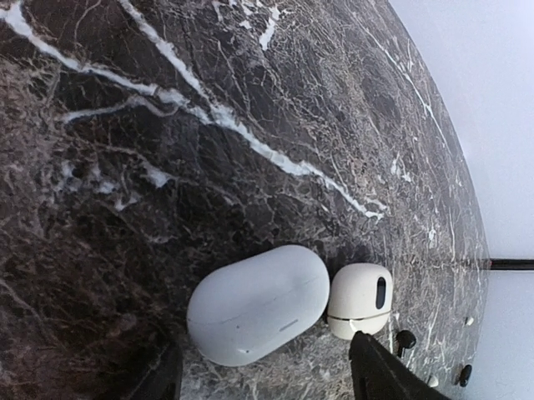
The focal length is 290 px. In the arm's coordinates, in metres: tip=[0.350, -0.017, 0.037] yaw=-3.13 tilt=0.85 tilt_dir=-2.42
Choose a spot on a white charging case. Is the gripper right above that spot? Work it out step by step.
White charging case: pixel (259, 302)
Spot straight below the gripper: (261, 350)
Offset right in the image ≈ -0.001 m
Offset up in the image ≈ 0.019 m
Image right, in the arm's axes = (cos(yaw), sin(yaw)) = (cos(-3.13), sin(-3.13)) = (-1.000, -0.012)
Image up, in the arm's axes = (-sin(yaw), cos(yaw)) = (0.012, -1.000)
Move = offset right × image right + offset up × image up = -0.001 × (-1.000, -0.012) + 0.019 × (0.012, -1.000) = (0.001, -0.019) m
Target = tip + move = (0.350, -0.017) + (0.001, -0.019) = (0.351, -0.036) m
Length of the move = √(0.001² + (-0.019)²) = 0.019 m
Lined up (within 0.02 m)? 0.019 < 0.02, so yes
